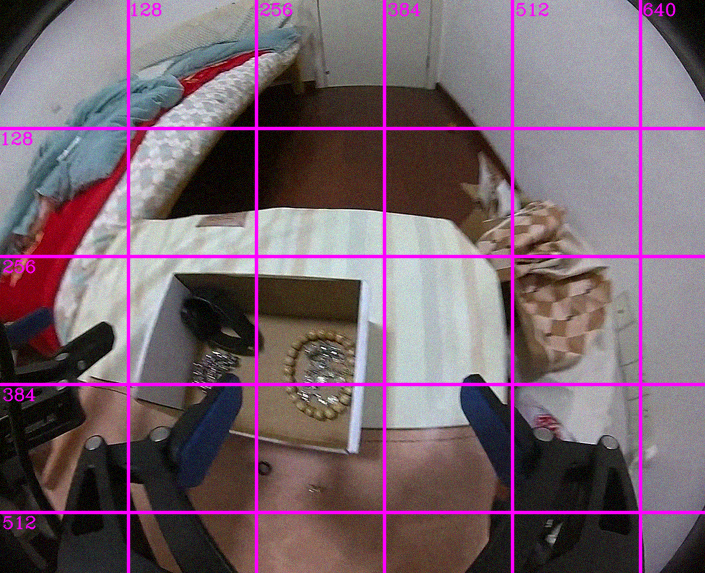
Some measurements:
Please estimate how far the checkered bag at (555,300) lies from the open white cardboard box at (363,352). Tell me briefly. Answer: Straight line: 593mm.
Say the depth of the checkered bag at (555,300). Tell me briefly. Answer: 517mm or so.
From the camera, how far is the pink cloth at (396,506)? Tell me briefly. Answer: About 178mm.
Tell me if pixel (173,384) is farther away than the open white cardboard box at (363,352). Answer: Yes.
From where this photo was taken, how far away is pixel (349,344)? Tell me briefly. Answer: Around 243mm.
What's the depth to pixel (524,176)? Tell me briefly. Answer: Around 851mm.
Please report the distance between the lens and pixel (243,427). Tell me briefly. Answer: Somewhere near 214mm.
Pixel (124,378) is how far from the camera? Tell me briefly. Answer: Depth: 226mm.
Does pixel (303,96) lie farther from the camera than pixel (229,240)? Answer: Yes.
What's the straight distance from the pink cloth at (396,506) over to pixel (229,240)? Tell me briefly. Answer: Close to 340mm.
